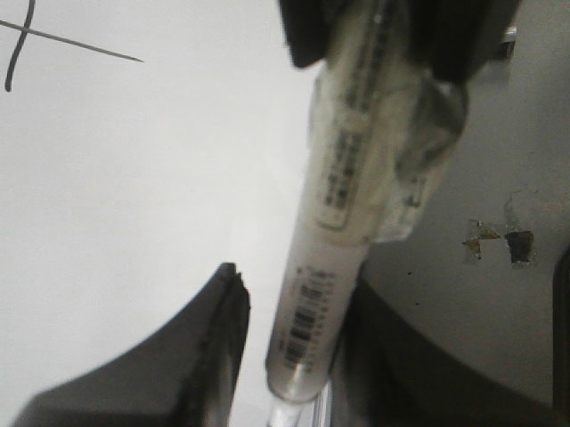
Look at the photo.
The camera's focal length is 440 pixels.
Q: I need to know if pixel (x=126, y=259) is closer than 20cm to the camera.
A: Nope.
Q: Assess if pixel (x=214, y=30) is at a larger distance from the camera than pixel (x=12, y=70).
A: Yep.
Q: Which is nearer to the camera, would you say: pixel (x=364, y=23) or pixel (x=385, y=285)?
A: Pixel (x=364, y=23).
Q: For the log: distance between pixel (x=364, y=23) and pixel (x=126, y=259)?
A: 25.9cm.
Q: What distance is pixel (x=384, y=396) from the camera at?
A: 7.6cm.
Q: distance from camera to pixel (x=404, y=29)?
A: 6.2cm.
